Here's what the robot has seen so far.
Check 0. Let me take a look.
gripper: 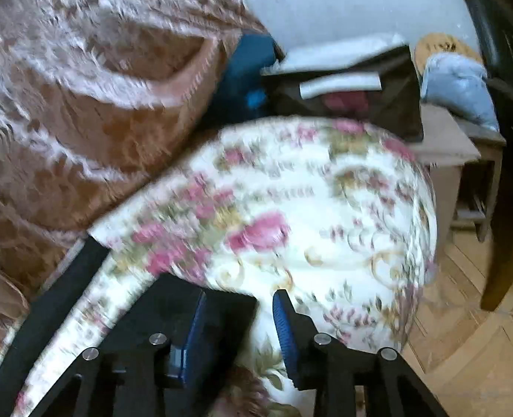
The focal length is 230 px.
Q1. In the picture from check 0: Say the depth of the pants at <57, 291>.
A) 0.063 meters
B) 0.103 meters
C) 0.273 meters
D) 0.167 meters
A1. C) 0.273 meters

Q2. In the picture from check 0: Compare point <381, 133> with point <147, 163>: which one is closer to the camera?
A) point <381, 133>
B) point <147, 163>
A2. A) point <381, 133>

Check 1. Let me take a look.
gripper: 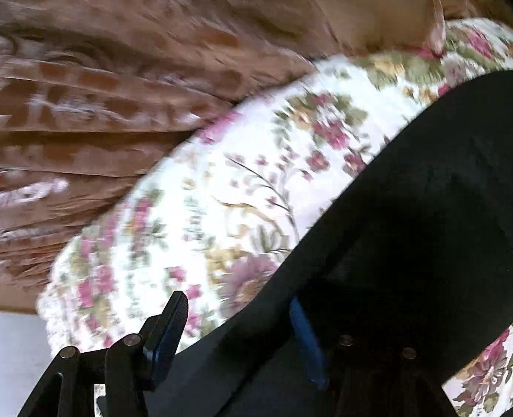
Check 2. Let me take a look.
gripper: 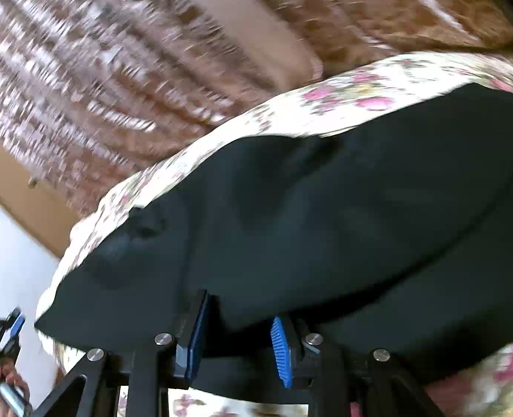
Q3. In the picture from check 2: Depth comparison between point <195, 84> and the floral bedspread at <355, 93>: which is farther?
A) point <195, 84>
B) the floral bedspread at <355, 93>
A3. A) point <195, 84>

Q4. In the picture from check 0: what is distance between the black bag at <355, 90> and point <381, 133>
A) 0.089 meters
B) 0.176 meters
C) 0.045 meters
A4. B) 0.176 meters

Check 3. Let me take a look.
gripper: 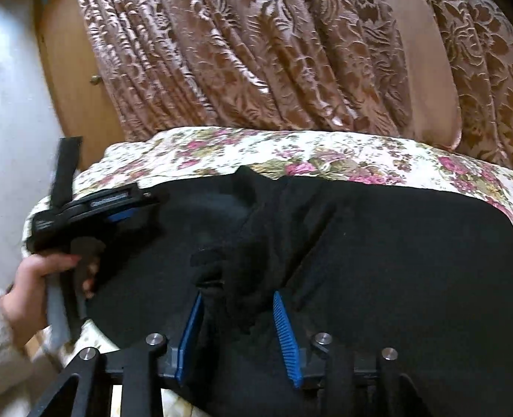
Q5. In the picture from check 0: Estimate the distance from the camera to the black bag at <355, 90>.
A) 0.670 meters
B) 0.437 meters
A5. B) 0.437 meters

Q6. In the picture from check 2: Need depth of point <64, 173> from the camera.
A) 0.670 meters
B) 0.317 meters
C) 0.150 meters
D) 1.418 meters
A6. A) 0.670 meters

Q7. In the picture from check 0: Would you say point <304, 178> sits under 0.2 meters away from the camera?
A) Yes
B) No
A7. B) No

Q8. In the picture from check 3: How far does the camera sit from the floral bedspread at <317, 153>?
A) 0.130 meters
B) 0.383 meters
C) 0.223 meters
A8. B) 0.383 meters

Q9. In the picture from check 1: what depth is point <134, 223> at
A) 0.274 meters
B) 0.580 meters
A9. A) 0.274 meters

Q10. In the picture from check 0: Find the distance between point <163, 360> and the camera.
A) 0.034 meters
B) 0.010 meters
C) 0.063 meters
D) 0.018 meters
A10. C) 0.063 meters

